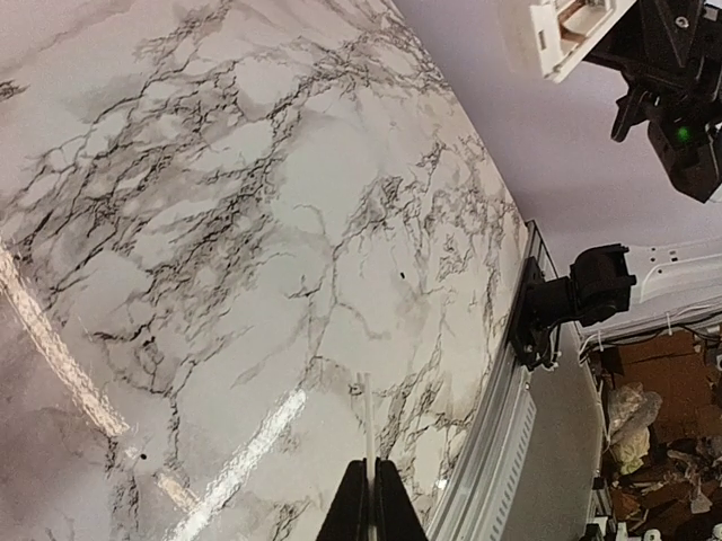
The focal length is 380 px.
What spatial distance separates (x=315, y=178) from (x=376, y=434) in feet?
0.59

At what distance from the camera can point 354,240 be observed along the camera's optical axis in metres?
0.28

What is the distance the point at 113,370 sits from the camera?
137 millimetres

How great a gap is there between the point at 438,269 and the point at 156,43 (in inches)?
11.68

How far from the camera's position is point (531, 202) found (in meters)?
0.63

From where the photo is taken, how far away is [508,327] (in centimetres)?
43.9

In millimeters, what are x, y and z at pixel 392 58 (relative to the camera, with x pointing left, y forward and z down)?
(-30, 421, -275)

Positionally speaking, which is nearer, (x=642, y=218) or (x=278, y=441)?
(x=278, y=441)

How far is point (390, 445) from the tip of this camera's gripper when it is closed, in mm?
165

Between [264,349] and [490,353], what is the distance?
0.27 m

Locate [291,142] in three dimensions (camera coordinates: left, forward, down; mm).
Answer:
(54, 255, -96)

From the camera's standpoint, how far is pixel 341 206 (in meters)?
0.28

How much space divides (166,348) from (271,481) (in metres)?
0.09

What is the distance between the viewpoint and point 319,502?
0.19 metres

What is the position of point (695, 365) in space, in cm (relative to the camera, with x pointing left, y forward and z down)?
(-203.3, 171.8, 54.2)

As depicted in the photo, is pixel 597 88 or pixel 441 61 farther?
pixel 441 61

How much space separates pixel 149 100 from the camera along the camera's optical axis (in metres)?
0.18

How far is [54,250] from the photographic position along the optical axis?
128mm

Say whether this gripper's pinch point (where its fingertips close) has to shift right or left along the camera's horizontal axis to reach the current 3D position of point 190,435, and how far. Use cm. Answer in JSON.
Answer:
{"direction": "left", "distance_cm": 8.4}

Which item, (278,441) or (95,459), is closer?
(95,459)

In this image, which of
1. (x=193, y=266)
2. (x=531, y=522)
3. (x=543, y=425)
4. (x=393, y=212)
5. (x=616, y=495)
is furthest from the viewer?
(x=616, y=495)

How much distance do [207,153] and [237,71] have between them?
8.1 cm

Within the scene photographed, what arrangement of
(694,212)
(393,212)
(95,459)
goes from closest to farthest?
1. (95,459)
2. (393,212)
3. (694,212)

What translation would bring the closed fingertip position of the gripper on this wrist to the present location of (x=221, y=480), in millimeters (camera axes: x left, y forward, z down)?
(72, 64, 44)

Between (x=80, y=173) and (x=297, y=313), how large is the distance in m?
0.14

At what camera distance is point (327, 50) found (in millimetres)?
322

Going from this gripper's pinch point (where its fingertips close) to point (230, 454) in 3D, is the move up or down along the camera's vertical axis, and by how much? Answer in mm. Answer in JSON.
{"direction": "down", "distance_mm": 33}
